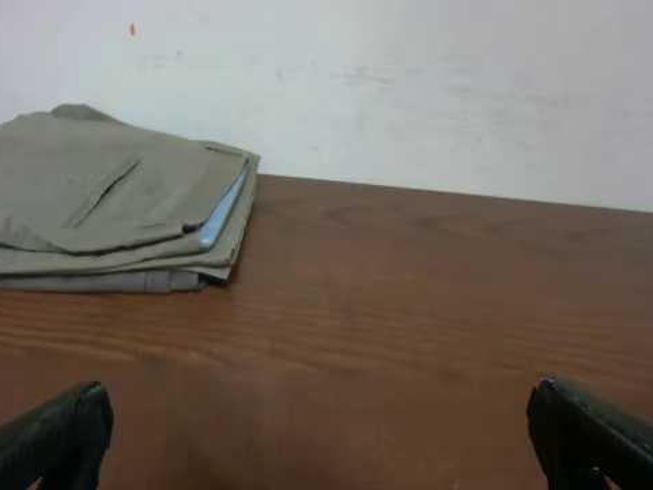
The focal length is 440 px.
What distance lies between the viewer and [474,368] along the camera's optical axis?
34.4 centimetres

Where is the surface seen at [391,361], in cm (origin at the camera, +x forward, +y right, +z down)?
(33.9, 4.9, 8.9)

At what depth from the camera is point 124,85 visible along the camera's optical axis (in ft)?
1.783

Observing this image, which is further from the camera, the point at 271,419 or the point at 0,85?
the point at 0,85

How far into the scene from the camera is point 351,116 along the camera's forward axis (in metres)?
0.570

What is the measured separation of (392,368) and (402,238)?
0.653ft

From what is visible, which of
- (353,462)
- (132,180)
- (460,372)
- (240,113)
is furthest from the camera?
(240,113)

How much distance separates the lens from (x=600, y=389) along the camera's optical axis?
339 mm

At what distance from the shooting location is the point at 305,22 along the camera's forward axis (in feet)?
1.682

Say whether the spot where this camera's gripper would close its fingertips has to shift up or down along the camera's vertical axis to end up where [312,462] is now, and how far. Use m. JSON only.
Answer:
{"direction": "down", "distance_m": 0.095}

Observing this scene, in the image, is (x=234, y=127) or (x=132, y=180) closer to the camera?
(x=132, y=180)

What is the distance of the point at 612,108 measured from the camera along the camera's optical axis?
1.880ft

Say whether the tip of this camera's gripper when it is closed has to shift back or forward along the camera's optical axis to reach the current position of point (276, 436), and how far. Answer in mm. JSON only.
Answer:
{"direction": "forward", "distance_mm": 178}

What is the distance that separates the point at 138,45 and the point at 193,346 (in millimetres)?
389

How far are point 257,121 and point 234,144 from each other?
0.147 feet

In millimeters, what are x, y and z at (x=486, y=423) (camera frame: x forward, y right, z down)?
(300, 109, 122)

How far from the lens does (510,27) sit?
0.520 metres

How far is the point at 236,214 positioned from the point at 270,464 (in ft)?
0.821

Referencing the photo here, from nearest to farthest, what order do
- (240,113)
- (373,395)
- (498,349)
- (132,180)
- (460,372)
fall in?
(373,395)
(460,372)
(498,349)
(132,180)
(240,113)

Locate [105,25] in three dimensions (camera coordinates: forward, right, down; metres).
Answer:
(0.509, -0.258, -0.257)

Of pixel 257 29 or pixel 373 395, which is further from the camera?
pixel 257 29

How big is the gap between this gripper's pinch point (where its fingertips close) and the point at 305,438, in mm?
199

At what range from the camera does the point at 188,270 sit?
36.3cm

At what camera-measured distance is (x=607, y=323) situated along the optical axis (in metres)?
0.414

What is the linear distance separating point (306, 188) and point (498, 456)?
39.5 cm

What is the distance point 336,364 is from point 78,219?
25.3cm

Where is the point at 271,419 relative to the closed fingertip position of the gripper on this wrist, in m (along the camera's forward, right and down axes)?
(0.187, -0.033, 0.078)
